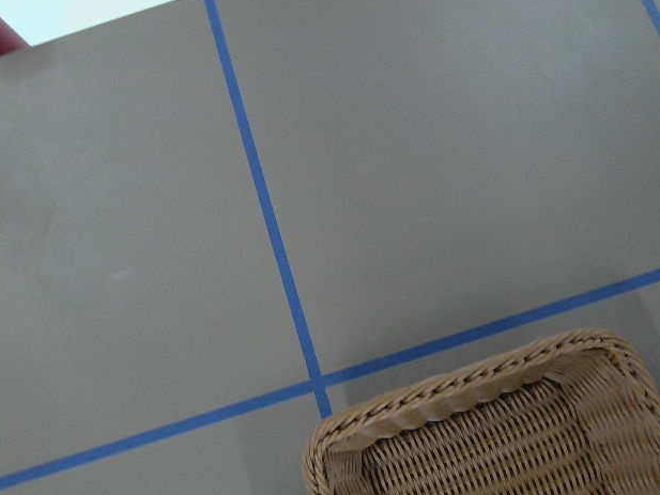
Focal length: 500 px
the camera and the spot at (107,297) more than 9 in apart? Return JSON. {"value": true}
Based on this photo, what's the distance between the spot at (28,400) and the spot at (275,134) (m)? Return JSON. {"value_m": 0.325}
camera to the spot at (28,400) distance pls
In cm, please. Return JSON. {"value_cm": 43.6}
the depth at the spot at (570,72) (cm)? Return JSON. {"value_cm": 46.4}
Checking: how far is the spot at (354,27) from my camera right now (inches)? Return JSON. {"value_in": 19.3}
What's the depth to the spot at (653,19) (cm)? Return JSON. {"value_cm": 46.9}
